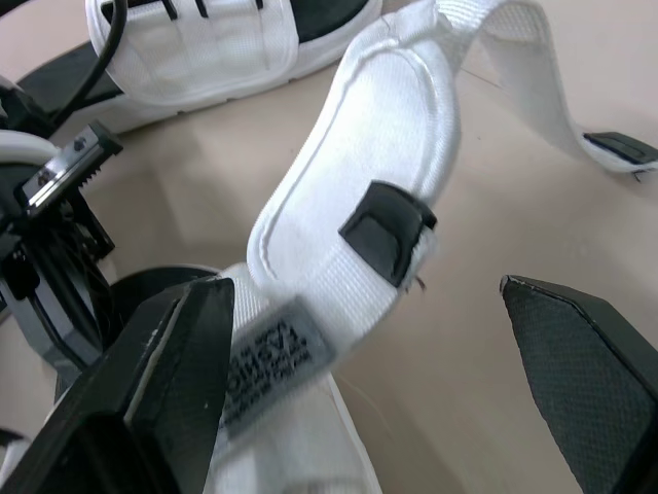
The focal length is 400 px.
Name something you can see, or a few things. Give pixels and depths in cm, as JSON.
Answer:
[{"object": "upright padded strap", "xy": [360, 154], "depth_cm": 11.2}]

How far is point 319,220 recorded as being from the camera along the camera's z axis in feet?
0.37

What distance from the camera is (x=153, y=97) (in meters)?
0.23

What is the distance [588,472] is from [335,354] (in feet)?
0.17

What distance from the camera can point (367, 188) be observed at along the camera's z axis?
0.10 m

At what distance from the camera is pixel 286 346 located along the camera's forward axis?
0.304ft

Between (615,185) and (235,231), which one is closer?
(615,185)

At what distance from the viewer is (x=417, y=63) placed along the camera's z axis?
10.2 cm

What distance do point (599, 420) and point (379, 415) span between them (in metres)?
0.07

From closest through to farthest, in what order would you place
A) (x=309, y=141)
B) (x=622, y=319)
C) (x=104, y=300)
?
(x=622, y=319), (x=309, y=141), (x=104, y=300)

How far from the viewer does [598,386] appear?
0.07 meters

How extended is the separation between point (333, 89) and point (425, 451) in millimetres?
113

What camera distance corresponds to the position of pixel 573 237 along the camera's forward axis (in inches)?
5.43

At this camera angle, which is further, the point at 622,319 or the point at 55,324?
the point at 55,324

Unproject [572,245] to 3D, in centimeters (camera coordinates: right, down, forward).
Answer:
(8.4, -0.2, 13.7)

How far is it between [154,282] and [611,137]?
0.617 feet

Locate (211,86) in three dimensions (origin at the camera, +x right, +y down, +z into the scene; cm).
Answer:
(-6.8, -9.5, 23.1)

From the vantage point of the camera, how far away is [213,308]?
8.1 centimetres
